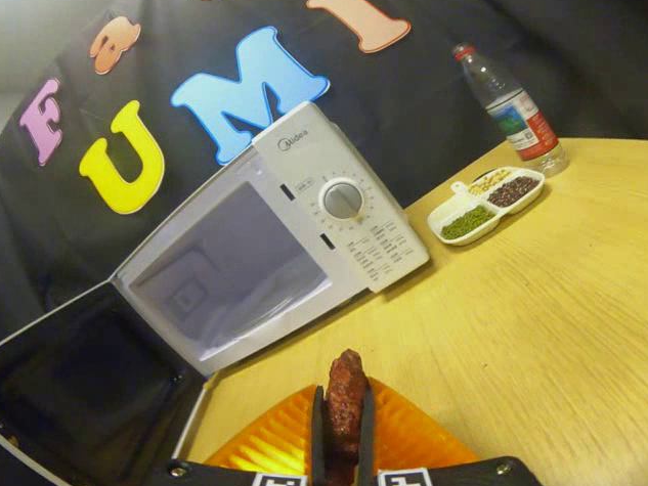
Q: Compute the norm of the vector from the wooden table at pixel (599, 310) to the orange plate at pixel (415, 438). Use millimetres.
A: Roughly 160 mm in a straight line.
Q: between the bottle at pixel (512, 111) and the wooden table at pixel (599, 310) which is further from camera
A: The more distant is the bottle.
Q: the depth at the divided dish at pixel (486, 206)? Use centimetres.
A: Its depth is about 39.3 cm.
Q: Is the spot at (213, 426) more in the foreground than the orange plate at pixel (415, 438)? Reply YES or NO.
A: NO
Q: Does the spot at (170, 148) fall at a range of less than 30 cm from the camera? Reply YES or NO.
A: NO
